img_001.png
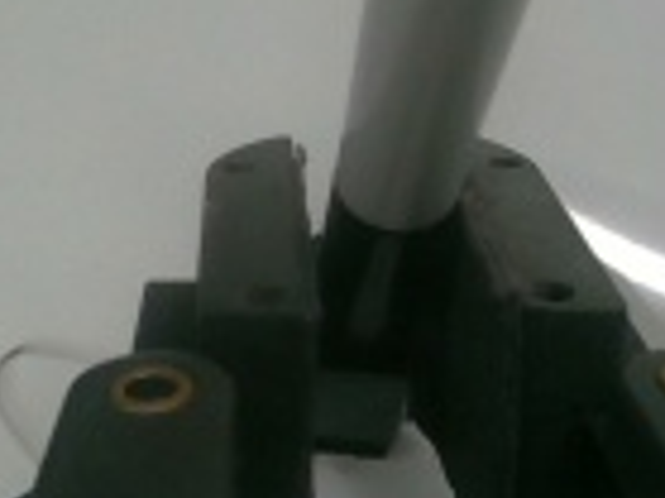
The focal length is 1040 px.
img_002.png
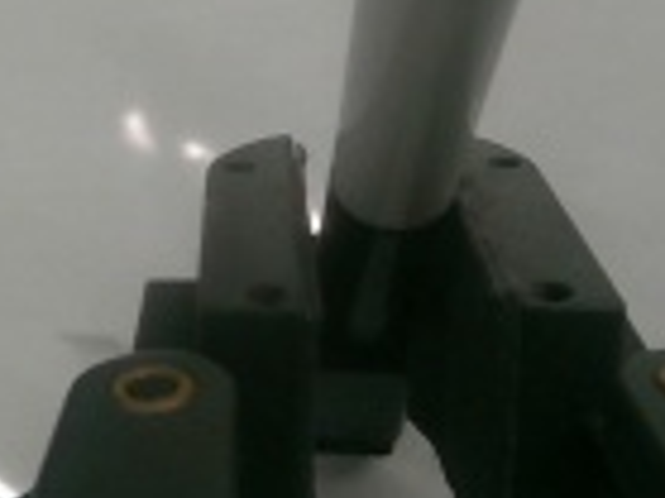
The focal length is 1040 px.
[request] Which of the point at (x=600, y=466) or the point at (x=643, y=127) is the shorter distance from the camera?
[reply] The point at (x=600, y=466).
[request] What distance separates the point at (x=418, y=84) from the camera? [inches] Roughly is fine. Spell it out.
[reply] Three inches.
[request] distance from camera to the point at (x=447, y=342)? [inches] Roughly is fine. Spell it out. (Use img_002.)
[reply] Four inches.
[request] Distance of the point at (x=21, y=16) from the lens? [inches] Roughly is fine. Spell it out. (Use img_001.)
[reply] Six inches.
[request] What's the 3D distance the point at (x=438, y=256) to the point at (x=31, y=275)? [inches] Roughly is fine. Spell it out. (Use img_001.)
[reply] Three inches.
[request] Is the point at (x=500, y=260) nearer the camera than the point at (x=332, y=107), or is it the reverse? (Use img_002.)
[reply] The point at (x=500, y=260).
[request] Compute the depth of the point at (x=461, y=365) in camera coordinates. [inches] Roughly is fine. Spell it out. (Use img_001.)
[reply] Three inches.
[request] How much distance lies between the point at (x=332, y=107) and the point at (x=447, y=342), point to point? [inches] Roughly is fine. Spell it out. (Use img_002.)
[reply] Two inches.
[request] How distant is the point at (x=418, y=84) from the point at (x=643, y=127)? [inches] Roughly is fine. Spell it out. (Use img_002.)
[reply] Two inches.
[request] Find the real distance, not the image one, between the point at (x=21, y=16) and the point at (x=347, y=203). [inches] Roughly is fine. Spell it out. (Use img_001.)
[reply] Four inches.
